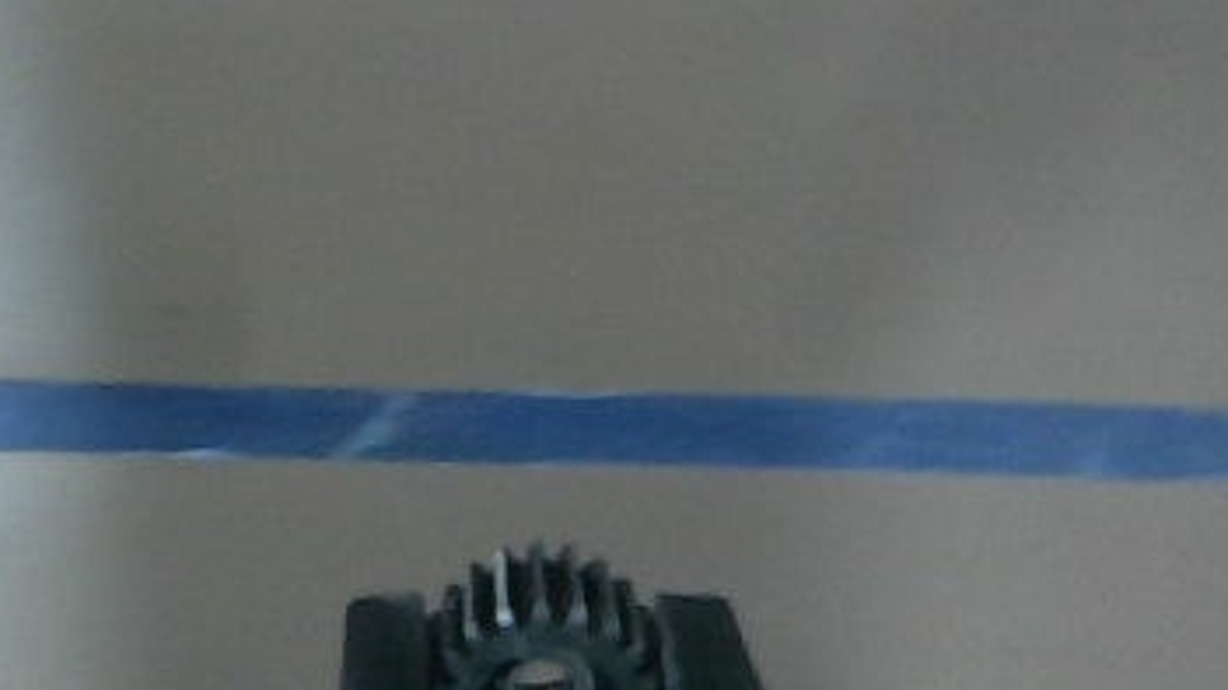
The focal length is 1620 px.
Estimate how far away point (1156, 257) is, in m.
0.191
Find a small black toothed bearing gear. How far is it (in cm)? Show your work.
Position in the image: (547, 642)
Endpoints: (433, 680), (660, 674)
Span in pixels = √((660 − 433)² + (680 − 674)²) = 227 px
True span ≈ 2.0 cm
Depth = focal length × true span / span in pixels = 1620 × 2.0 / 227 = 14.3 cm
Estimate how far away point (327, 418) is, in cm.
20.7
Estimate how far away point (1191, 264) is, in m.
0.191
